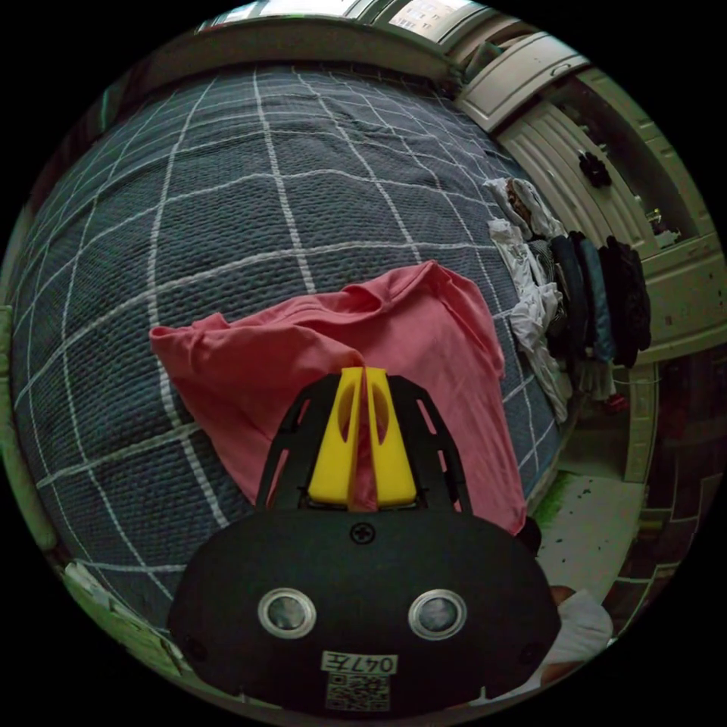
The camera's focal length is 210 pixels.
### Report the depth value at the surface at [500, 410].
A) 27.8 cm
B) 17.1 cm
A

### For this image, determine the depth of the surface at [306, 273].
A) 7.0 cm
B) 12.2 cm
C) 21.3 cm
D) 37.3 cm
C

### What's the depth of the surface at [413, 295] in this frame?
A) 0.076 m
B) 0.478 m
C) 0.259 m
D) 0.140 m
C

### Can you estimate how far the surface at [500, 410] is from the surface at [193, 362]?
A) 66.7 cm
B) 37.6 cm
B

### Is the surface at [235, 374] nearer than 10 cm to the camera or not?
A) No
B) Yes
A

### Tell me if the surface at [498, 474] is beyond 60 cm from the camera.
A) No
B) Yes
A

